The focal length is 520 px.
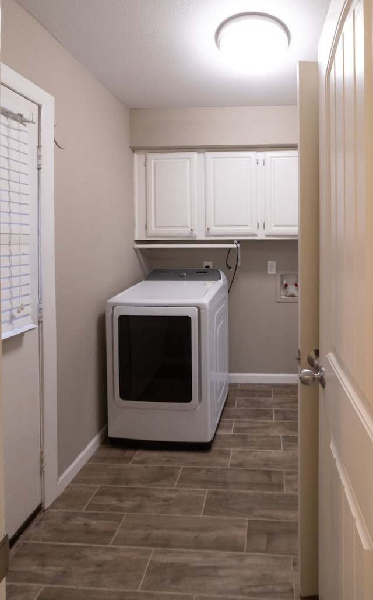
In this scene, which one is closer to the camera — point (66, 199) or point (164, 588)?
point (164, 588)

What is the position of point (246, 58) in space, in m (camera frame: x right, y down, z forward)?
(0.31, -1.26, 2.71)

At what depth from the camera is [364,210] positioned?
0.81 meters

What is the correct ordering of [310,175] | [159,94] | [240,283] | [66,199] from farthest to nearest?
[240,283], [159,94], [66,199], [310,175]

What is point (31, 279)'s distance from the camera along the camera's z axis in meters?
2.25

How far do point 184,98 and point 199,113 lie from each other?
26 cm

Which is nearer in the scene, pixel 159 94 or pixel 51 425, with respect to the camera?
pixel 51 425

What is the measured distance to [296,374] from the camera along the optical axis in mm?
4500

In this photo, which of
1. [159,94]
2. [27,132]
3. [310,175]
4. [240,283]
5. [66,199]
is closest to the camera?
[310,175]

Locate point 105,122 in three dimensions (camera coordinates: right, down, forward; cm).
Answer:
(-52, -114, 334)

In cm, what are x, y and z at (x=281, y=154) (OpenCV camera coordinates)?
(72, -111, 397)

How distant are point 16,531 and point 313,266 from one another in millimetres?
1628

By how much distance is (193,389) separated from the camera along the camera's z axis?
3045 millimetres

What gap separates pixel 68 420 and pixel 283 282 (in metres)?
2.33

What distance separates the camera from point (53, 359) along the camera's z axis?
97.3 inches

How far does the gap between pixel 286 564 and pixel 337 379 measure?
3.91ft

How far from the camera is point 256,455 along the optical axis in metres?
3.02

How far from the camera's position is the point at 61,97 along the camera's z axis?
2.61m

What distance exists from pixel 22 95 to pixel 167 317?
142 cm

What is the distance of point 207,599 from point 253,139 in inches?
122

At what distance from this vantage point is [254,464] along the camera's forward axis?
289 cm

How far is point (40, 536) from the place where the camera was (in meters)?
2.20

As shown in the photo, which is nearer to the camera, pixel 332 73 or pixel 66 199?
pixel 332 73
